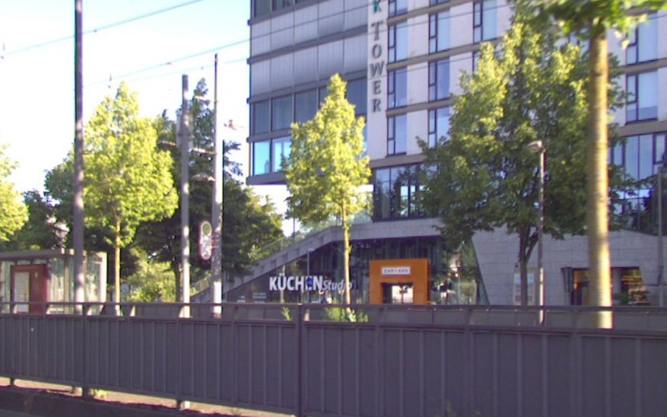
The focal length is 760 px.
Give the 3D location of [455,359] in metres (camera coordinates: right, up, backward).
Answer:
(0.81, -0.98, -5.07)

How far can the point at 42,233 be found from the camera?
4555 cm

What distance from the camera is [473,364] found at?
498 cm

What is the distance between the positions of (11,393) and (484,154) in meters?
22.1

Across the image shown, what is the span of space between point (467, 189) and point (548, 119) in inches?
193

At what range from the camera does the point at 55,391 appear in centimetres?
793

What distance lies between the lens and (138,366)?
697 cm

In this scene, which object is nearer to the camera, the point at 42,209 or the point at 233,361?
the point at 233,361

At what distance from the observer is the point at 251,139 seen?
188 ft

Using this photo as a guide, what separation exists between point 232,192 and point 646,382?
38305 mm

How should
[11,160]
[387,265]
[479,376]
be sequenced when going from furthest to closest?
[387,265], [11,160], [479,376]

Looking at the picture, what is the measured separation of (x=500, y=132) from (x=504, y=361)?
28.0 meters

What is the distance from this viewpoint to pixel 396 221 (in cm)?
4863

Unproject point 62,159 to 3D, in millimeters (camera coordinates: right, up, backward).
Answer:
(-17583, 3101, -48465)

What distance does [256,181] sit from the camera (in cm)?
5665

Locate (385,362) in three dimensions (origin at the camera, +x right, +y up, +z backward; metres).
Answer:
(0.37, -1.07, -5.37)

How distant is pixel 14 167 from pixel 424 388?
104 feet

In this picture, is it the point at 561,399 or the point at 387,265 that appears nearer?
the point at 561,399

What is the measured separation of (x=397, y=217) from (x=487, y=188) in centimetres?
2121

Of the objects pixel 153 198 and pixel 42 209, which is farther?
pixel 42 209

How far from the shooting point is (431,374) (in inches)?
205

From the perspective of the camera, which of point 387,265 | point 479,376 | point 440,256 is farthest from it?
point 440,256

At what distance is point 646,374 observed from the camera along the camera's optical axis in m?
4.38
